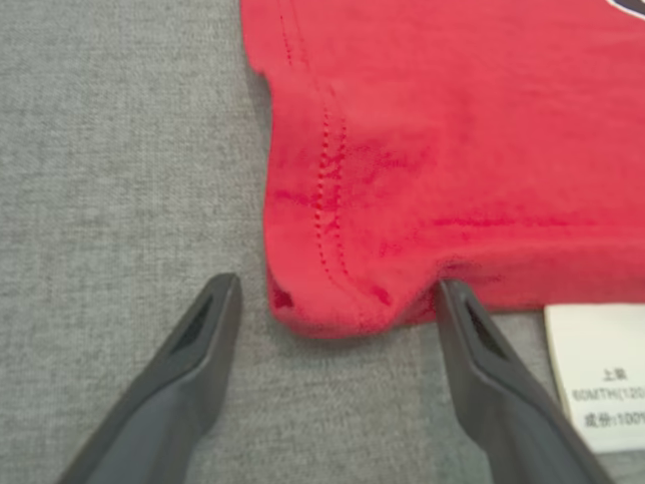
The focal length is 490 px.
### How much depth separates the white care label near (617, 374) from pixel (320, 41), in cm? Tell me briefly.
About 5cm.

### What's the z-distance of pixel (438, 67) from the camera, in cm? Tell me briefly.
Roughly 15cm.

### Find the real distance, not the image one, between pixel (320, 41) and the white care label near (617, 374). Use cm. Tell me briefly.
Best guess: 12cm.

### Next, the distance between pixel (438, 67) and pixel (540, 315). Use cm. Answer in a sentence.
My estimate is 8cm.

